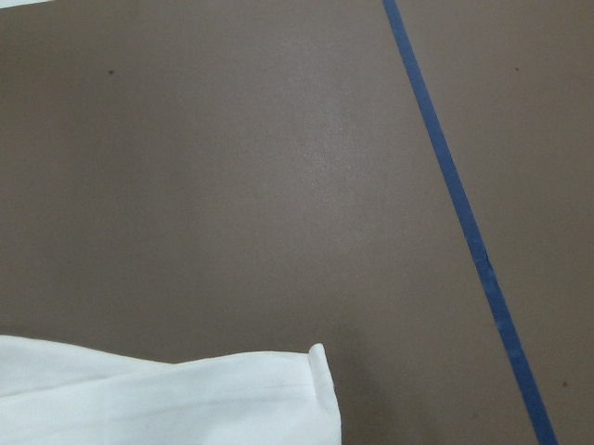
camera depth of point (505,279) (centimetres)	26.0
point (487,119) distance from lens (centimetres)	30.0
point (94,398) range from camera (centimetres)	23.4
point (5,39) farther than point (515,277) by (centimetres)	6.2
